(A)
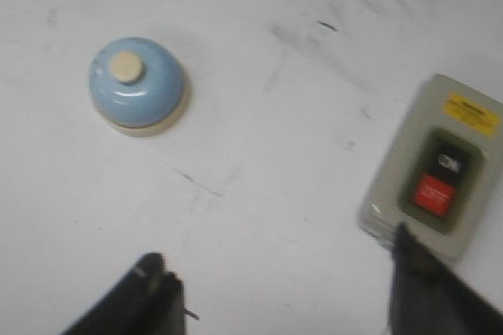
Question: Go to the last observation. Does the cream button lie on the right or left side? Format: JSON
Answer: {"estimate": "left"}

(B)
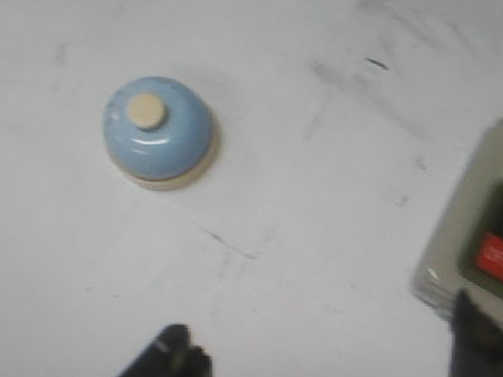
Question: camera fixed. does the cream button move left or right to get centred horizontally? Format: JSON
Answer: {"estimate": "right"}

